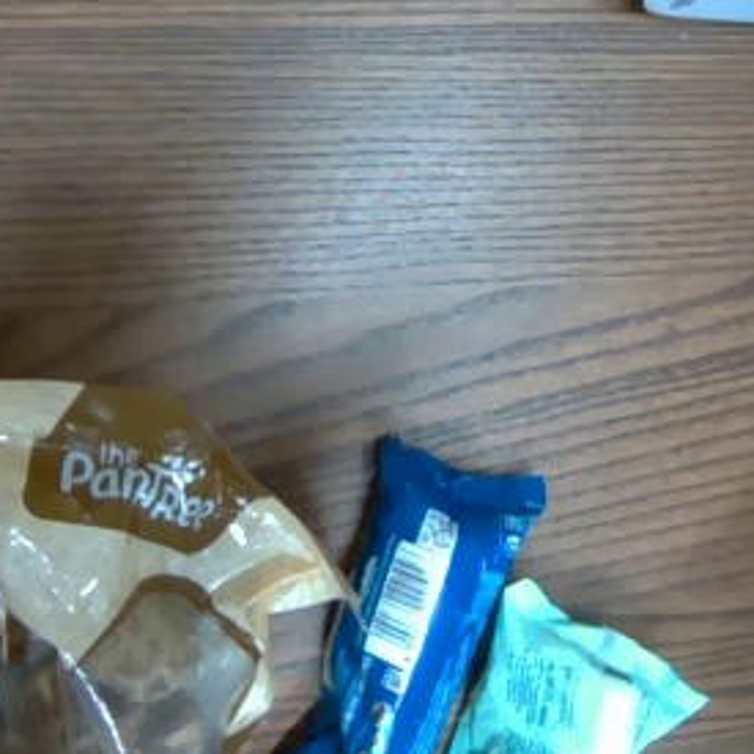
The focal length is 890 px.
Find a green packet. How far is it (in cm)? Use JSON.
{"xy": [579, 697], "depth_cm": 28.6}
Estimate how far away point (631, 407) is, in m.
0.328
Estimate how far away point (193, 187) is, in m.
0.294
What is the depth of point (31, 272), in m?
0.285
